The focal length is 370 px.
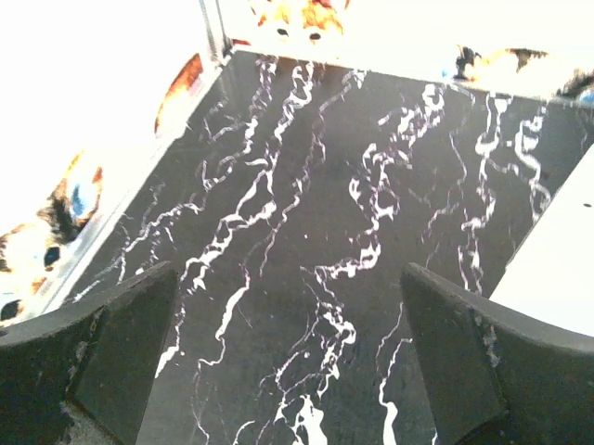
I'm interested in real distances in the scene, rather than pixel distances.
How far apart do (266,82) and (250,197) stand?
0.185 m

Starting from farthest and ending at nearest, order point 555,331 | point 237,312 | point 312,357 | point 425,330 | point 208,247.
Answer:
1. point 208,247
2. point 237,312
3. point 312,357
4. point 425,330
5. point 555,331

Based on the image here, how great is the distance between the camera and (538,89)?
1.409 ft

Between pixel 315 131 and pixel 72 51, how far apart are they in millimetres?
251

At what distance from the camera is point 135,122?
0.446 metres

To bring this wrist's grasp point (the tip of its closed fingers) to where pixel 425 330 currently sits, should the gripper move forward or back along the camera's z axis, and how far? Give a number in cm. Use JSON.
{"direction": "back", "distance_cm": 2.7}

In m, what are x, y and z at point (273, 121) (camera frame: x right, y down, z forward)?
(-0.019, -0.121, 0.424)

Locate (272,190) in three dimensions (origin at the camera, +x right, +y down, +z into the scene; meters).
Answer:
(-0.018, -0.036, 0.371)

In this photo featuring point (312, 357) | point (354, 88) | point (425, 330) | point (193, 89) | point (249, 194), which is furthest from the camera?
point (193, 89)

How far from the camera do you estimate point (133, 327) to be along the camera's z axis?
0.109 meters

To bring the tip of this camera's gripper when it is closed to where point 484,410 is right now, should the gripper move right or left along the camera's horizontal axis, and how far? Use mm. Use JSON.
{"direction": "right", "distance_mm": 47}

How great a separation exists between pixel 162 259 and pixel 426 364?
0.270 meters

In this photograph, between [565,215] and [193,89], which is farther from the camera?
[193,89]

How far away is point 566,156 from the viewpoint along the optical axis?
372 millimetres

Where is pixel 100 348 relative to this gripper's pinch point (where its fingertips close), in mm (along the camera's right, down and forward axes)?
(-47, 12, -58)

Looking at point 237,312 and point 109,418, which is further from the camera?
point 237,312

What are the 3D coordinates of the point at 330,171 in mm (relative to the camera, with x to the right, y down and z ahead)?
(43, -56, 379)

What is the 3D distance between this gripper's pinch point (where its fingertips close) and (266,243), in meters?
0.190

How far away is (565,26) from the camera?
15.27 inches

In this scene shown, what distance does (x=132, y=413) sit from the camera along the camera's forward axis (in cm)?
10.9

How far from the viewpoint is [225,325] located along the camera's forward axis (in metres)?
0.299

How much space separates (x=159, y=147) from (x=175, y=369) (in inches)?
9.81

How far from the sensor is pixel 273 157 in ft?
1.296

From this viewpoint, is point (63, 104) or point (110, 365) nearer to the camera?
point (110, 365)

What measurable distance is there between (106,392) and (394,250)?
0.273 metres

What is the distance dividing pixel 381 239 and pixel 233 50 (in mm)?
365

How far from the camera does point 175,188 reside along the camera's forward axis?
379 mm
